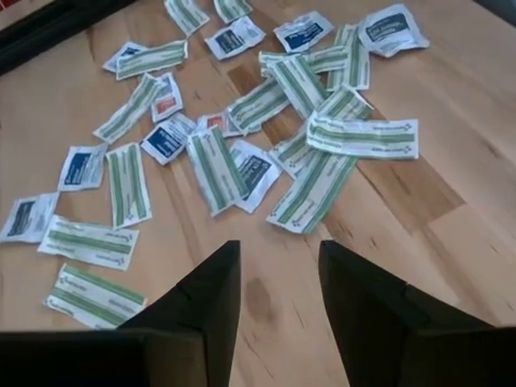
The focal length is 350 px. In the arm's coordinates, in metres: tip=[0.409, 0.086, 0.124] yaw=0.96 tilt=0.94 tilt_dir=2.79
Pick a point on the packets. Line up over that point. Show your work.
Packets: pixel (223, 161)
Going straight down, the gripper lands at: (337, 323)
Error right in the picture ≈ -0.078 m
Error up in the picture ≈ 0.133 m
Picture right, in the arm's axes = (cos(yaw), sin(yaw)) = (cos(0.96), sin(0.96)) = (0.574, 0.819)
Picture up, in the arm's axes = (-sin(yaw), cos(yaw)) = (-0.819, 0.574)
Move = error right × picture right + error up × picture up = -0.078 × (0.574, 0.819) + 0.133 × (-0.819, 0.574) = (-0.154, 0.012) m
New position = tip + move = (0.409, 0.086) + (-0.154, 0.012) = (0.255, 0.098) m
Distance to move = √((-0.154)² + 0.012²) = 0.154 m
Lined up to begin with (within 0.02 m)? 0.154 ≥ 0.02, so no
